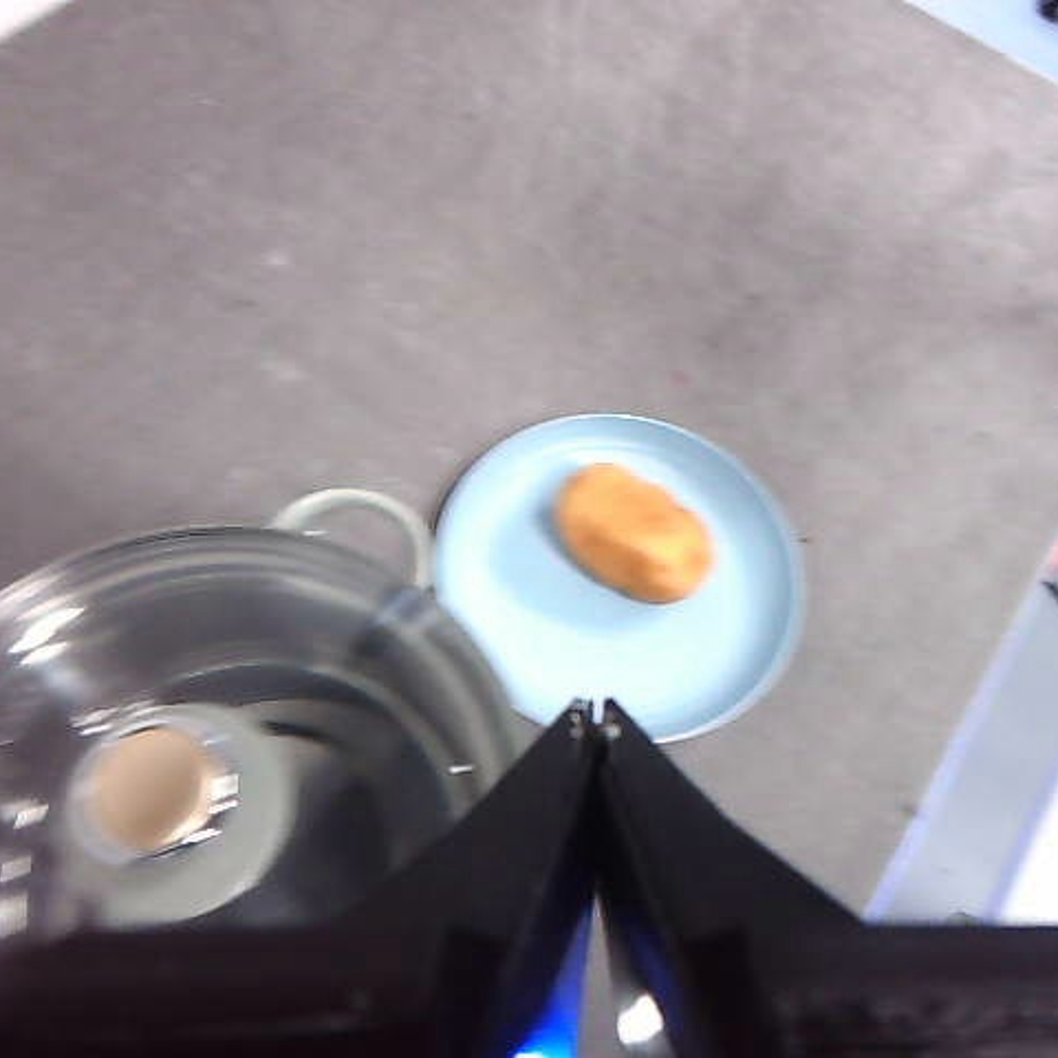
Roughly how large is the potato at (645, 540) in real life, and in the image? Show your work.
Physical size ≈ 9.1 cm
Edges: (558, 497), (708, 572)
Size in the image = √((708 − 558)² + (572 − 497)²) = 168 px
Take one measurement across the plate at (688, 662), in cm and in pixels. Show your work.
Physical size ≈ 20.5 cm
Edges: (437, 577), (801, 577)
Size in the image = 801 − 437 = 364 px
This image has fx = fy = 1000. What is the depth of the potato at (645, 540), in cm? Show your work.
Depth = focal length × physical size ÷ size in the image = 1000 × 9.1 ÷ 168 = 54.2 cm
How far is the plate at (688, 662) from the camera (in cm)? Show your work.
Depth = focal length × physical size ÷ size in the image = 1000 × 20.5 ÷ 364 = 56.3 cm
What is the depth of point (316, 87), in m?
0.733
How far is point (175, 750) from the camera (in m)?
0.317
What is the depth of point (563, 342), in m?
0.651
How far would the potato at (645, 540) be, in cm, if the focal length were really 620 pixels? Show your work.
Depth = focal length × physical size ÷ size in the image = 620 × 9.1 ÷ 168 = 33.6 cm
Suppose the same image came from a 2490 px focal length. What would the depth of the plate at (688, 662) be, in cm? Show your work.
Depth = focal length × physical size ÷ size in the image = 2490 × 20.5 ÷ 364 = 140.2 cm
